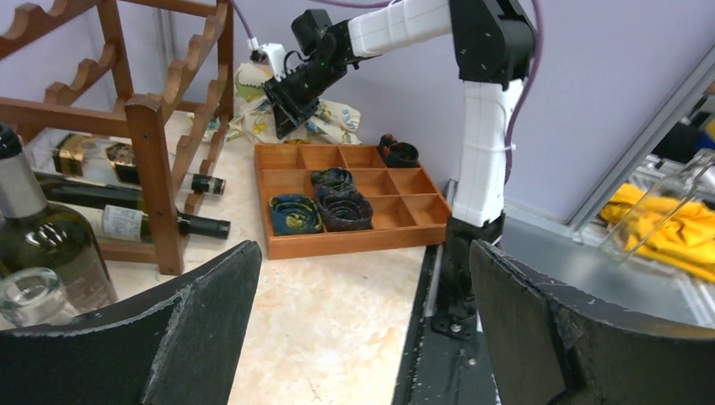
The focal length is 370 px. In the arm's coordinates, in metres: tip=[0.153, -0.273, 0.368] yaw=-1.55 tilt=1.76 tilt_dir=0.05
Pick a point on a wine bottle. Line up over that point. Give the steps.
Wine bottle: pixel (48, 240)
Spot straight below the gripper: below the image
Gap right in the image: about -0.232 m
Gap up in the image: about 0.106 m
Image right, in the arm's axes = (cos(yaw), sin(yaw)) = (cos(-1.55), sin(-1.55)) = (0.021, -1.000)
Image up, in the arm's axes = (-sin(yaw), cos(yaw)) = (1.000, 0.021)
Move = gap right * image right + gap up * image up = -0.232 * (0.021, -1.000) + 0.106 * (1.000, 0.021) = (0.101, 0.234) m
New position = tip + move = (0.153, -0.273) + (0.101, 0.234) = (0.254, -0.039) m
Distance to move = sqrt(0.101^2 + 0.234^2) = 0.255 m
Lined up already (within 0.02 m)? 0.255 >= 0.02, so no
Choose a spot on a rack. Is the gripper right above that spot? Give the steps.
Rack: pixel (135, 121)
Spot straight below the gripper: below the image
Gap right in the image: about -0.210 m
Gap up in the image: about 0.225 m
Image right, in the arm's axes = (cos(yaw), sin(yaw)) = (cos(-1.55), sin(-1.55)) = (0.021, -1.000)
Image up, in the arm's axes = (-sin(yaw), cos(yaw)) = (1.000, 0.021)
Move = gap right * image right + gap up * image up = -0.210 * (0.021, -1.000) + 0.225 * (1.000, 0.021) = (0.221, 0.215) m
New position = tip + move = (0.153, -0.273) + (0.221, 0.215) = (0.374, -0.058) m
Distance to move = sqrt(0.221^2 + 0.215^2) = 0.308 m
Lined up (within 0.02 m)? 0.308 >= 0.02, so no
